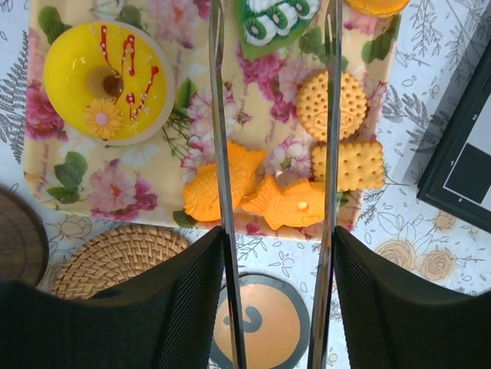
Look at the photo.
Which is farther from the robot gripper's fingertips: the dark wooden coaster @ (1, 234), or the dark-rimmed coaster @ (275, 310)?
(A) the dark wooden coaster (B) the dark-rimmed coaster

A

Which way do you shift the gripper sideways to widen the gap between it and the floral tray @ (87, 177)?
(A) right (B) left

A

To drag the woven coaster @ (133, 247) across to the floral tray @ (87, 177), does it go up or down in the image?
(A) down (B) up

B

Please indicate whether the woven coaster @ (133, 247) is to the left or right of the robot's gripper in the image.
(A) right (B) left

B

